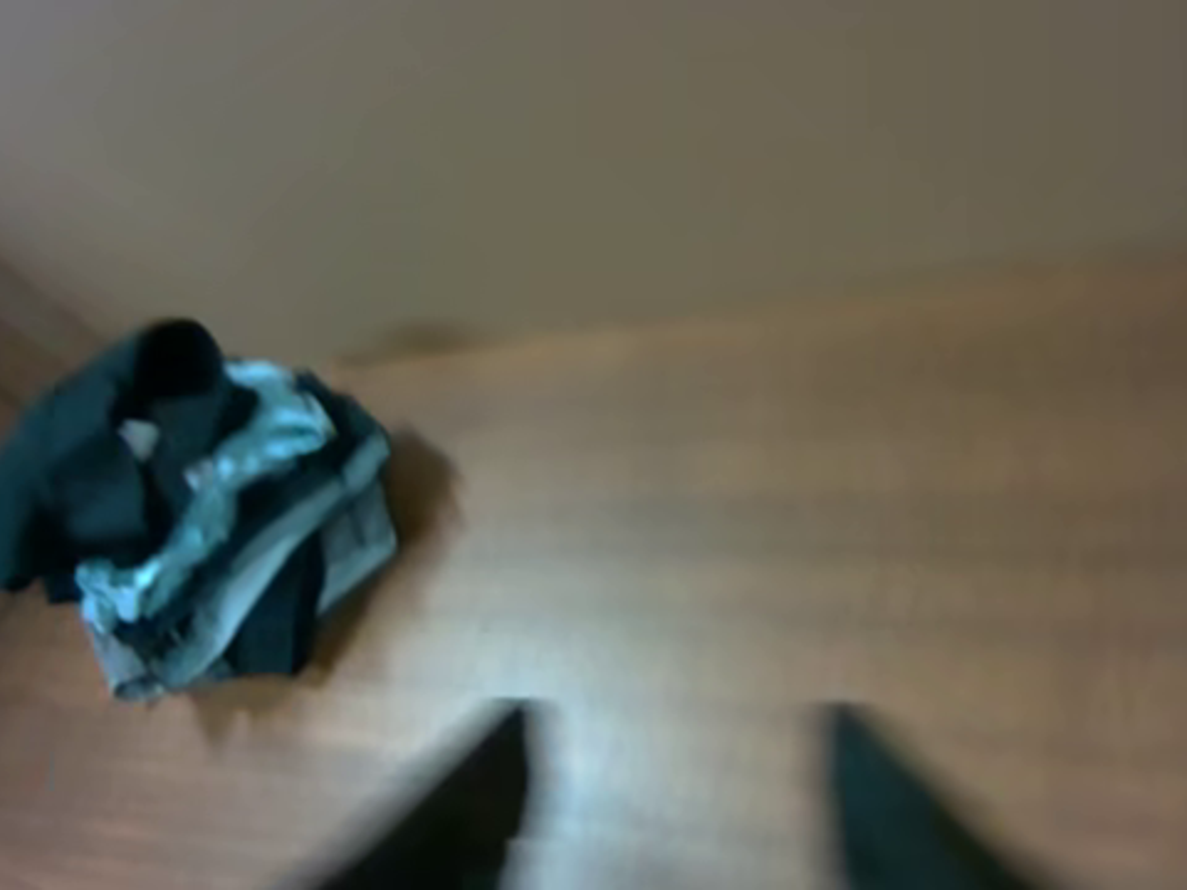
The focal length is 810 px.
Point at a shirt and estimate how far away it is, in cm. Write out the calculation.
Pixel: (70, 470)
Edge pixels: (10, 589), (203, 329)
Size in the image = √((203 − 10)² + (589 − 329)²) = 324 px
Real size ≈ 21.3 cm
Distance from the camera = focal length × real size ÷ size in the image = 810 × 21.3 ÷ 324 = 53.2 cm
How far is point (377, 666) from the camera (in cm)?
58.1
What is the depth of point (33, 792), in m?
0.643
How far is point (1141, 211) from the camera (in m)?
0.509
